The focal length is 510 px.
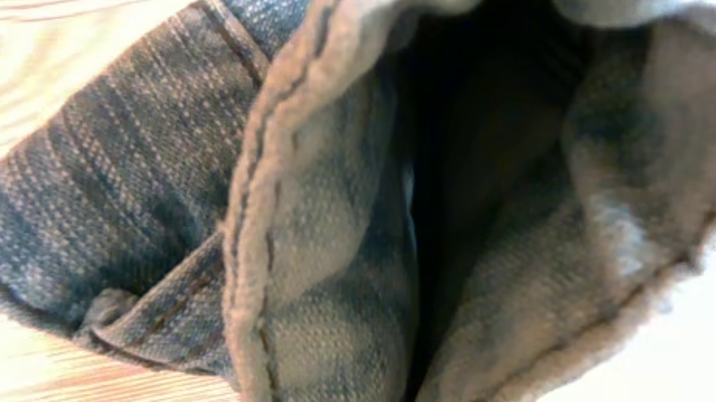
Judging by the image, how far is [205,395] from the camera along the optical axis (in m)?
0.316

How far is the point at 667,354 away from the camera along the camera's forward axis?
0.319 m

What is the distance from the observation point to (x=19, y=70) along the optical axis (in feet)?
0.861

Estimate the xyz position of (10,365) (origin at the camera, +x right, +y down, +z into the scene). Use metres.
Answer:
(-0.207, 0.098, 0.306)

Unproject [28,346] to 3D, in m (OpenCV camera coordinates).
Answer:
(-0.194, 0.086, 0.303)

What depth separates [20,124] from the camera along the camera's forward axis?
0.885 ft

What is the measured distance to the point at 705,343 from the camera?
0.318m

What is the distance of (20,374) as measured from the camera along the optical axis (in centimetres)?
30.8

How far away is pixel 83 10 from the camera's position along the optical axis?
256 mm

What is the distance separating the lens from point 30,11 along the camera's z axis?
0.256m

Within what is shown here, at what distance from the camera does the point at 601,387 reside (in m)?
0.323

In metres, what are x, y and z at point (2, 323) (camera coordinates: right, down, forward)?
(-0.206, 0.071, 0.299)
